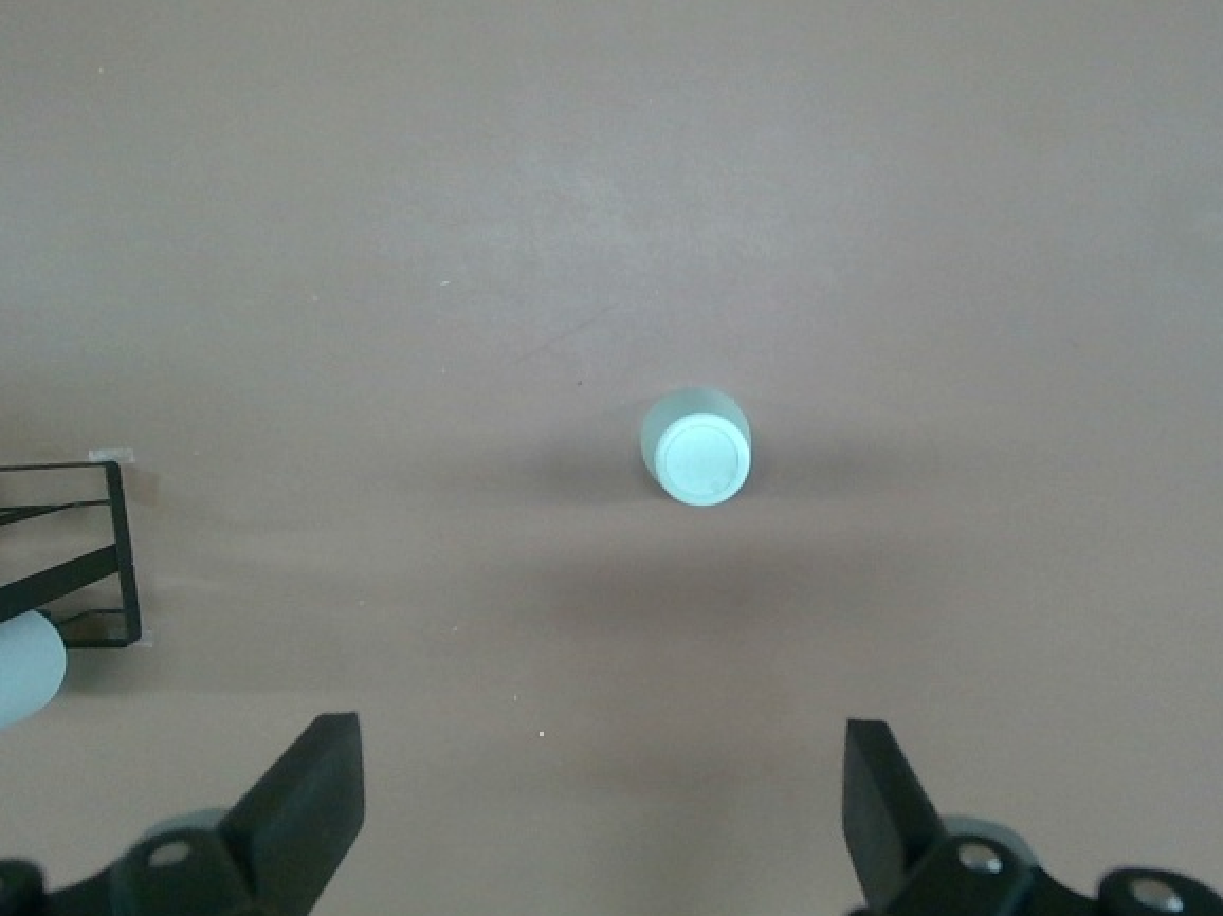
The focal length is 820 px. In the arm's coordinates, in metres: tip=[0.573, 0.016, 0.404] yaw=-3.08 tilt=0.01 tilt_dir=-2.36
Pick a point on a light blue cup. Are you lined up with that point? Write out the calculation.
Light blue cup: at (695, 432)
Going straight down, the gripper lands at: (640, 462)
Error right in the picture ≈ 0.033 m
Error up in the picture ≈ 0.029 m
Picture right, in the arm's axes = (cos(yaw), sin(yaw)) = (cos(-3.08), sin(-3.08)) = (-0.998, -0.062)
Picture up, in the arm's axes = (-sin(yaw), cos(yaw)) = (0.062, -0.998)
Move = error right × picture right + error up × picture up = 0.033 × (-0.998, -0.062) + 0.029 × (0.062, -0.998) = (-0.031, -0.031) m
Goal = tip + move = (0.573, 0.016) + (-0.031, -0.031) = (0.542, -0.015) m
Distance to move = √((-0.031)² + (-0.031)²) = 0.044 m
Lined up (within 0.02 m)? 0.044 ≥ 0.02, so no
